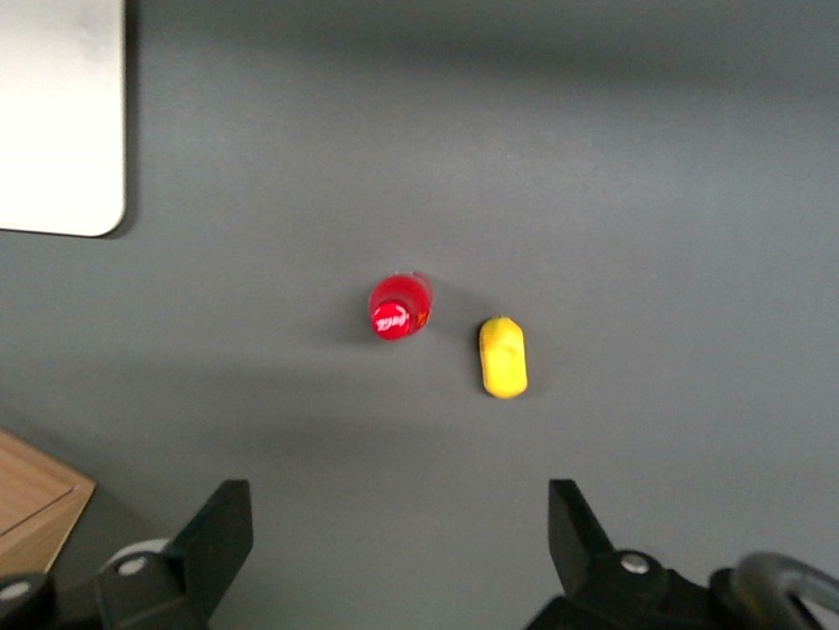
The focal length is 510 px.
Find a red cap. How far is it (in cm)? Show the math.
Pixel: (391, 318)
Edges: (390, 301), (390, 340)
Span in pixels = 340 - 301 = 39 px
Real span: about 2.7 cm
Depth = focal length * real span / span in pixels = 510 * 2.7 / 39 = 35.3 cm
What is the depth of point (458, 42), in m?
0.489
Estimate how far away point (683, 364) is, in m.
0.533
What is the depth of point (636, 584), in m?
0.089
